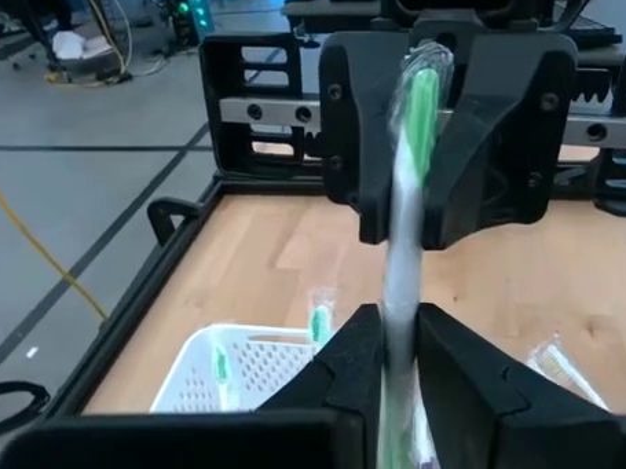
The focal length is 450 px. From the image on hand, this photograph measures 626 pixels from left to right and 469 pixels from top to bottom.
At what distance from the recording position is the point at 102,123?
3.323 metres

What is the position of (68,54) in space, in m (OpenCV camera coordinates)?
(-2.190, -1.621, 4.205)

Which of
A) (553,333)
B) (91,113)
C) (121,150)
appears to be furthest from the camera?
(91,113)

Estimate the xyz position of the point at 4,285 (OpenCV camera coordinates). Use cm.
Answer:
(-127.2, 21.2, 194.7)

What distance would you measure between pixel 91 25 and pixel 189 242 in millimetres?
4702

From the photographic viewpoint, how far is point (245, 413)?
0.037m

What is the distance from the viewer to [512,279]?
46.4cm

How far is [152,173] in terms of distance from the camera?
103.18 inches

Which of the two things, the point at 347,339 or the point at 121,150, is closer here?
the point at 347,339

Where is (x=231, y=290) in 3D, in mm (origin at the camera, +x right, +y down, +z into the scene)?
(-90, 64, 510)

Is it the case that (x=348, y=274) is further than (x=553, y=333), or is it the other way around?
(x=348, y=274)

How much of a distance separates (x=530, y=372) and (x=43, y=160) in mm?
3381

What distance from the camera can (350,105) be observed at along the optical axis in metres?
0.143

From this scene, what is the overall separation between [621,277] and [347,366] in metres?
0.495

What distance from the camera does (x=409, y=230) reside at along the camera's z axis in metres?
0.100

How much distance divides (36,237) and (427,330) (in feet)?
8.269

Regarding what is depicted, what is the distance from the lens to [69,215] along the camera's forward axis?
7.748 feet

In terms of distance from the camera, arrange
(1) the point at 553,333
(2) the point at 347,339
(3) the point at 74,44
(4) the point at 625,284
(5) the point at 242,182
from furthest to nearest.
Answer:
(3) the point at 74,44
(5) the point at 242,182
(4) the point at 625,284
(1) the point at 553,333
(2) the point at 347,339

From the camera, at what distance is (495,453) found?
57 millimetres

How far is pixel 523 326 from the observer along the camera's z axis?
0.415 m

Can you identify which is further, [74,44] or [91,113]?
[74,44]

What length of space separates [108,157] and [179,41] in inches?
87.64

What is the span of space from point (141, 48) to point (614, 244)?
4.813m
